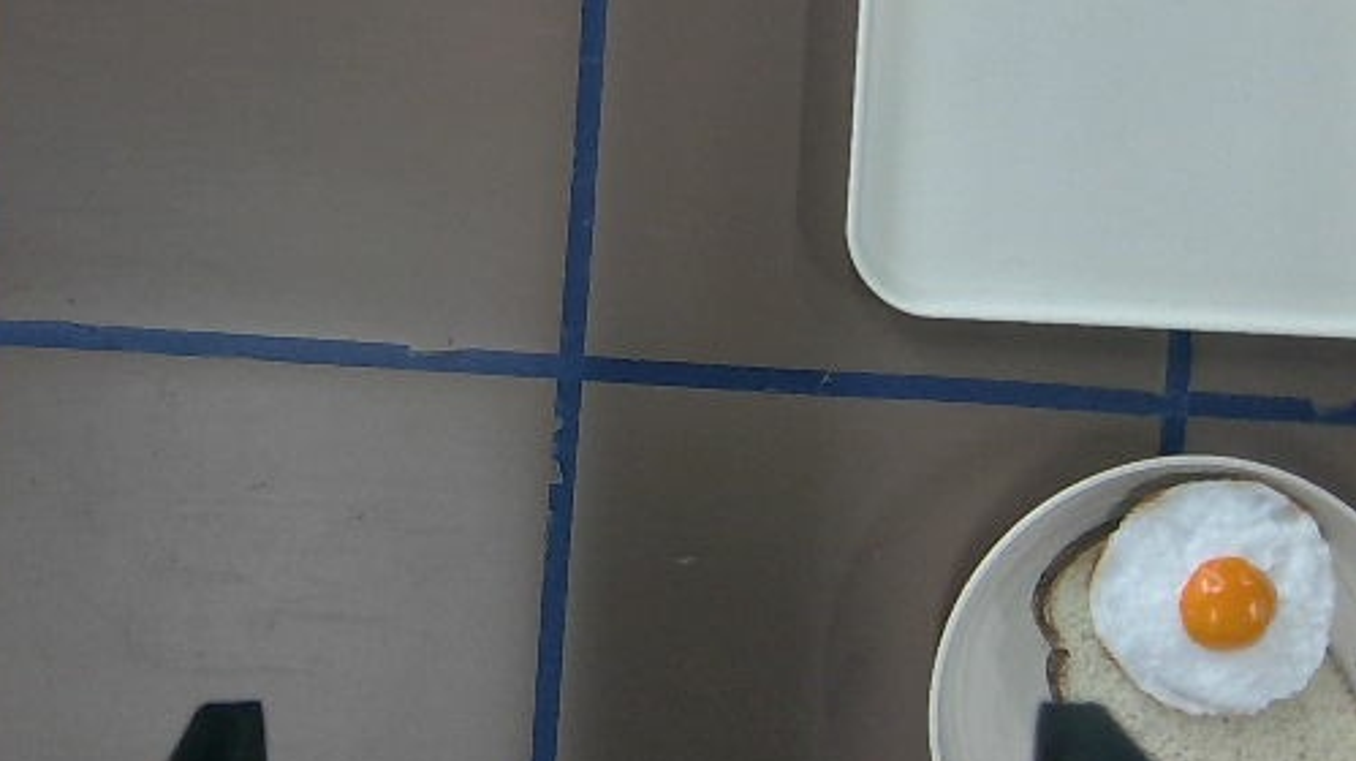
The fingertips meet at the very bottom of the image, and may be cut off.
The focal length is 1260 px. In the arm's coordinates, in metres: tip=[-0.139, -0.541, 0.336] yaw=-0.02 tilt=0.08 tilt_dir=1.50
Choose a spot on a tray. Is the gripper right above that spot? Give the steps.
Tray: at (1129, 52)
Spot straight below the gripper: (572, 406)
Offset right in the image ≈ 0.222 m
Offset up in the image ≈ 0.136 m
Image right, in the arm's axes = (cos(yaw), sin(yaw)) = (cos(-0.02), sin(-0.02)) = (1.000, -0.020)
Image up, in the arm's axes = (-sin(yaw), cos(yaw)) = (0.020, 1.000)
Move = offset right · image right + offset up · image up = 0.222 · (1.000, -0.020) + 0.136 · (0.020, 1.000) = (0.225, 0.132) m
Goal = tip + move = (-0.139, -0.541) + (0.225, 0.132) = (0.086, -0.409) m
Distance to move = √(0.225² + 0.132²) = 0.261 m
Lined up (within 0.02 m)? 0.261 ≥ 0.02, so no
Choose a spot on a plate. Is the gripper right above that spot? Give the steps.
Plate: at (985, 691)
Spot straight below the gripper: (572, 406)
Offset right in the image ≈ 0.161 m
Offset up in the image ≈ -0.115 m
Image right, in the arm's axes = (cos(yaw), sin(yaw)) = (cos(-0.02), sin(-0.02)) = (1.000, -0.020)
Image up, in the arm's axes = (-sin(yaw), cos(yaw)) = (0.020, 1.000)
Move = offset right · image right + offset up · image up = 0.161 · (1.000, -0.020) + (-0.115) · (0.020, 1.000) = (0.159, -0.118) m
Goal = tip + move = (-0.139, -0.541) + (0.159, -0.118) = (0.020, -0.659) m
Distance to move = √(0.159² + (-0.118)²) = 0.198 m
Lined up (within 0.02 m)? 0.198 ≥ 0.02, so no
